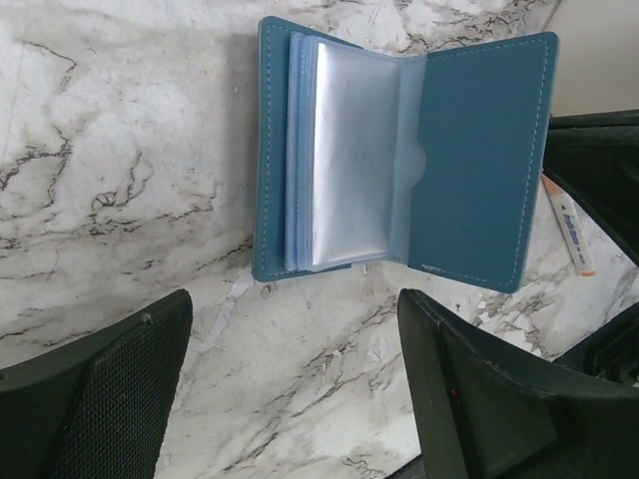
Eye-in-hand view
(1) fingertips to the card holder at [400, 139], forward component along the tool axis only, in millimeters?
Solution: 88 millimetres.
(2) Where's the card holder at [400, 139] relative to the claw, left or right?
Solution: Right.
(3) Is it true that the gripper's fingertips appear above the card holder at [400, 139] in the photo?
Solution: No.
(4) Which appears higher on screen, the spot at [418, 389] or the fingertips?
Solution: The fingertips.
